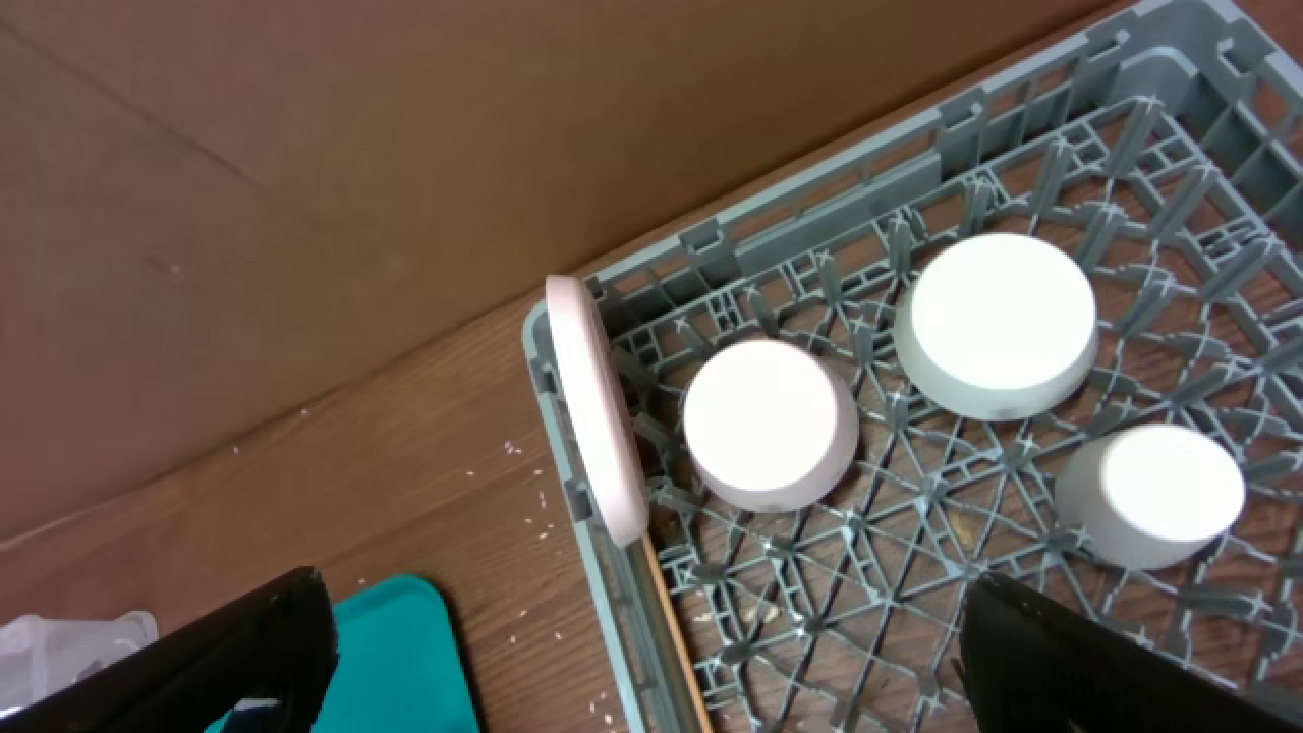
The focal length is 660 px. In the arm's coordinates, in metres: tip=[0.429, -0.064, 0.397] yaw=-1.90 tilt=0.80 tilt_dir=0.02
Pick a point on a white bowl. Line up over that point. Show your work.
White bowl: pixel (992, 332)
Where the gripper would land: (835, 582)
Offset right in the image ≈ 0.105 m
Offset up in the image ≈ 0.139 m
Image right, in the arm's axes = (cos(yaw), sin(yaw)) = (cos(-1.90), sin(-1.90)) = (-0.323, -0.946)
Image up, in the arm's axes = (-sin(yaw), cos(yaw)) = (0.946, -0.323)
Move = offset right · image right + offset up · image up = 0.105 · (-0.323, -0.946) + 0.139 · (0.946, -0.323) = (0.098, -0.144) m
New position = tip + move = (0.429, -0.064) + (0.098, -0.144) = (0.527, -0.208) m
Distance to move = √(0.098² + (-0.144)²) = 0.174 m
Lined up already (within 0.02 m)? 0.174 ≥ 0.02, so no
